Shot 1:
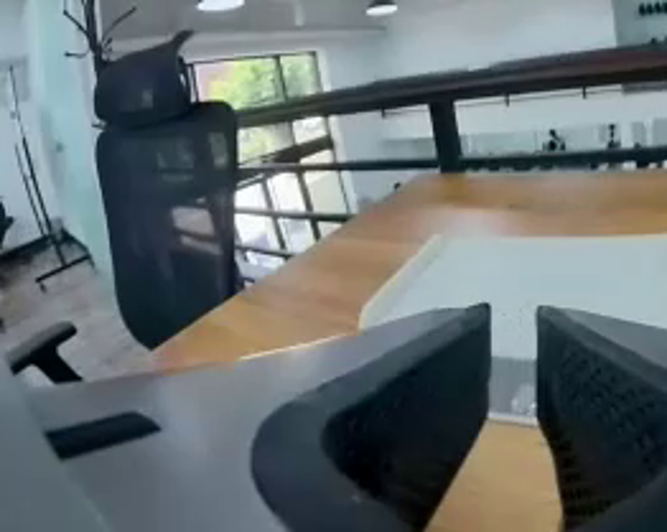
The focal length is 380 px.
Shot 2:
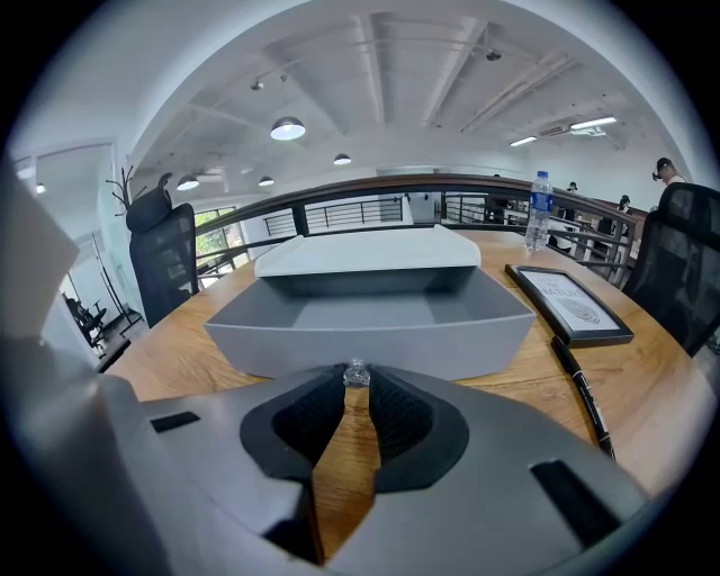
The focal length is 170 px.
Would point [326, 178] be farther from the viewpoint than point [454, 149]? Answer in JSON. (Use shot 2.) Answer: {"estimate": true}
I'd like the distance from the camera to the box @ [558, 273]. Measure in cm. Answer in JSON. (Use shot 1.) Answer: {"estimate_cm": 26.7}
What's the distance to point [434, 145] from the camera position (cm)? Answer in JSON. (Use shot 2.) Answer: {"estimate_cm": 414.0}
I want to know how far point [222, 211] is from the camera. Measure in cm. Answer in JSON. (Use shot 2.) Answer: {"estimate_cm": 477.1}
